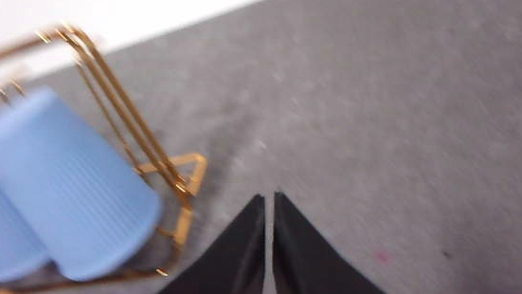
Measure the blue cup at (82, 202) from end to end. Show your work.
Physical span ≈ 12.2 cm
Endpoints: (3, 114), (130, 256)
Apparent span = √((130 - 3)² + (256 - 114)²) = 191 px
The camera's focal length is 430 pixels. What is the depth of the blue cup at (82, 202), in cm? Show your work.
Depth = focal length · physical span / apparent span = 430 · 12.2 / 191 = 27.5 cm
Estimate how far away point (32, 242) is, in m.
0.314
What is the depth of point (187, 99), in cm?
53.2
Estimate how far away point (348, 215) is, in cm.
29.4
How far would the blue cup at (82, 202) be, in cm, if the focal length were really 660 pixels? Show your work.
Depth = focal length · physical span / apparent span = 660 · 12.2 / 191 = 42.2 cm
